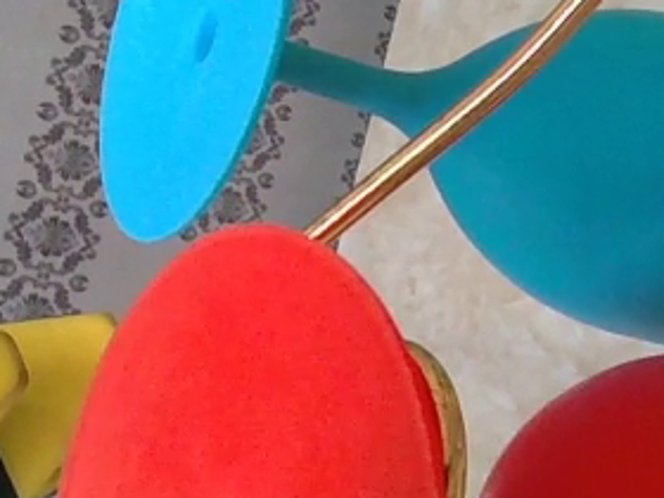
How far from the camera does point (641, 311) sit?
0.701 feet

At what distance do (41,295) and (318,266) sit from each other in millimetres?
649

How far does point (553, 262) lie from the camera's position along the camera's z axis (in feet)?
0.680

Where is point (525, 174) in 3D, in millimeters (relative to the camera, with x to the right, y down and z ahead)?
(41, -16, 197)

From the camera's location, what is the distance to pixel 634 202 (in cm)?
19.6

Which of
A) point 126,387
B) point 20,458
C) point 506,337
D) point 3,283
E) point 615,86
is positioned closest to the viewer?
point 126,387

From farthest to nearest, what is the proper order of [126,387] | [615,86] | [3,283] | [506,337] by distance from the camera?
[3,283] > [506,337] > [615,86] > [126,387]

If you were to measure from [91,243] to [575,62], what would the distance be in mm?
582

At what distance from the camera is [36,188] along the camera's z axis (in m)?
0.702

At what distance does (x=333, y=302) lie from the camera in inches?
3.82

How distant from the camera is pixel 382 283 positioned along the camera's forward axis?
27.27 inches

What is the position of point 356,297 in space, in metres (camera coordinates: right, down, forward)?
(0.003, 0.005, 0.094)

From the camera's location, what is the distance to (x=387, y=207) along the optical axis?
2.335ft

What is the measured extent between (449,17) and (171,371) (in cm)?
62.4

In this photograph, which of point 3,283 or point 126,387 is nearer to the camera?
point 126,387

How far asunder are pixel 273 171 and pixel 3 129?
0.224 metres

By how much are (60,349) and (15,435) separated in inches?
1.50

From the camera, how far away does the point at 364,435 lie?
9.0 centimetres

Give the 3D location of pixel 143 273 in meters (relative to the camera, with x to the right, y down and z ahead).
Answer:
(-0.150, 0.020, 0.751)

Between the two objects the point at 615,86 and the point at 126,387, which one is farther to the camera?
the point at 615,86

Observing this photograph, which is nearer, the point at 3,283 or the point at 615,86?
the point at 615,86

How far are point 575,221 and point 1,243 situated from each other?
57.4 centimetres

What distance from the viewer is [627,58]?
19.9 centimetres
